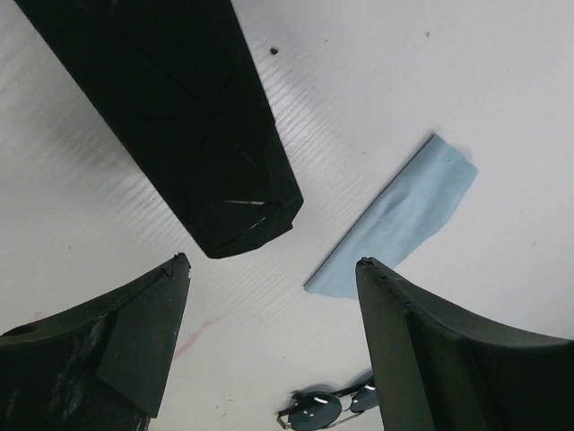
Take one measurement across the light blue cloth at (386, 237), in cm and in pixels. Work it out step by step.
Real size ≈ 13.3 cm
Edge pixels: (334, 296), (461, 155)
Size in the image = √((461 − 334)² + (296 − 155)²) = 190 px
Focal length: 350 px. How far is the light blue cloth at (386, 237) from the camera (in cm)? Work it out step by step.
Depth = focal length × real size / size in the image = 350 × 13.3 / 190 = 24.5 cm
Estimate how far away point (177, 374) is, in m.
0.261
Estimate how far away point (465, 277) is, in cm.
33.4
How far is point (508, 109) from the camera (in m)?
0.217
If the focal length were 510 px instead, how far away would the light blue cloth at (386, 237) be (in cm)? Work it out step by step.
Depth = focal length × real size / size in the image = 510 × 13.3 / 190 = 35.7 cm
